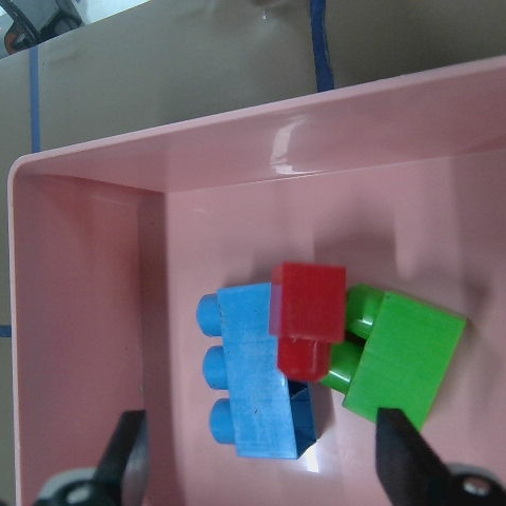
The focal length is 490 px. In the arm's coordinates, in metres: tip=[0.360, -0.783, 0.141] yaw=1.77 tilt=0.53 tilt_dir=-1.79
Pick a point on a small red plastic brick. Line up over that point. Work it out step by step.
Small red plastic brick: pixel (307, 290)
Spot straight below the gripper: (341, 381)
Error right in the picture ≈ -0.007 m
Error up in the picture ≈ 0.046 m
Picture right, in the arm's axes = (cos(yaw), sin(yaw)) = (cos(1.77), sin(1.77)) = (-0.198, 0.980)
Picture up, in the arm's axes = (-sin(yaw), cos(yaw)) = (-0.980, -0.198)
Move = error right * picture right + error up * picture up = -0.007 * (-0.198, 0.980) + 0.046 * (-0.980, -0.198) = (-0.044, -0.016) m
New position = tip + move = (0.360, -0.783) + (-0.044, -0.016) = (0.316, -0.799) m
Distance to move = sqrt((-0.044)^2 + (-0.016)^2) = 0.047 m
Lined up already (within 0.02 m)? 0.047 >= 0.02, so no
